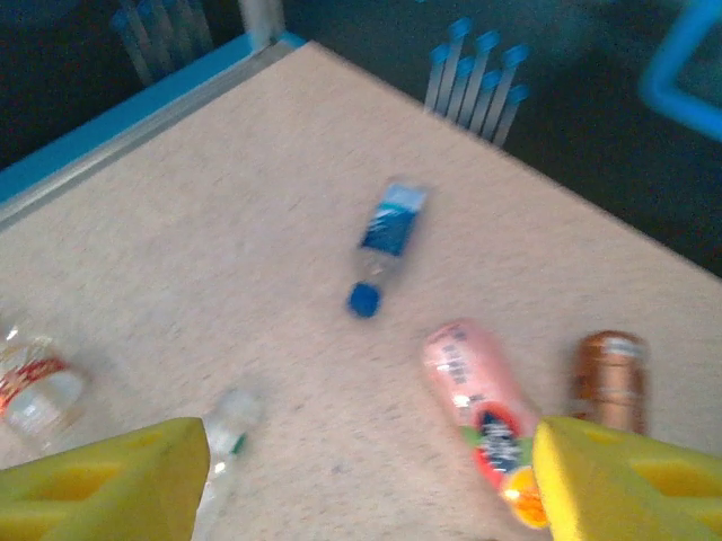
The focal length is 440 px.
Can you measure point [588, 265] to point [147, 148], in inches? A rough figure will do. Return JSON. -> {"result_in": 22}
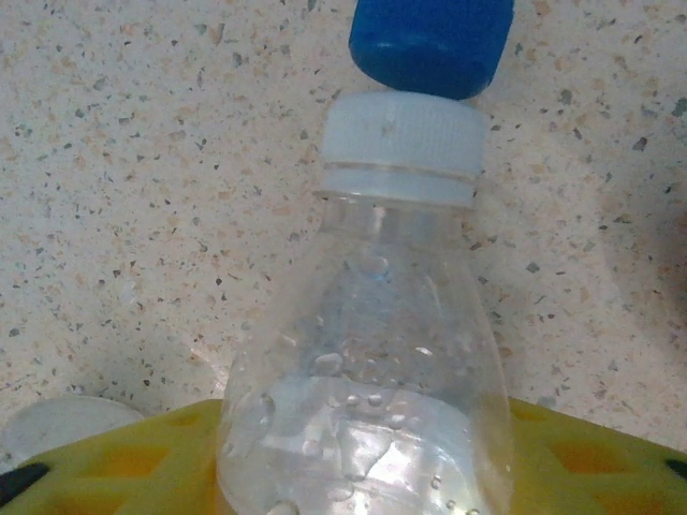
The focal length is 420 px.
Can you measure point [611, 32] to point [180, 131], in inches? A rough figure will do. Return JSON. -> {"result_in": 5}
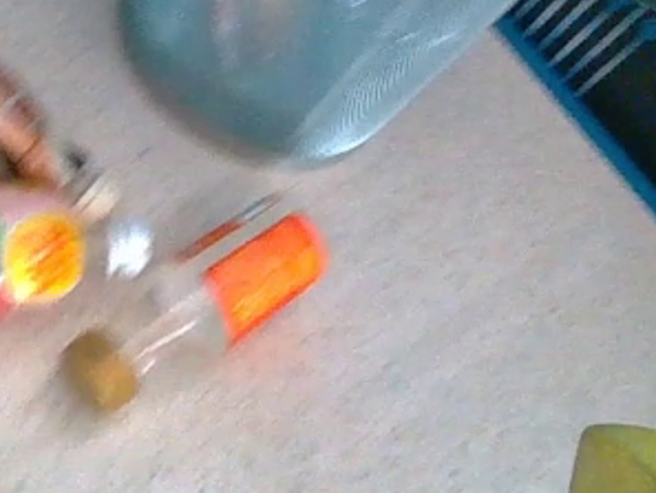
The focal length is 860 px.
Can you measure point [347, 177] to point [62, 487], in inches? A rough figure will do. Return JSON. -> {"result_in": 11}
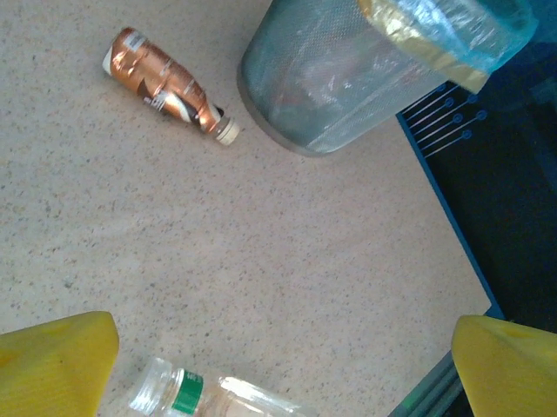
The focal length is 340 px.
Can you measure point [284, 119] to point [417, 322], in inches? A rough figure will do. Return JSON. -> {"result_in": 14}
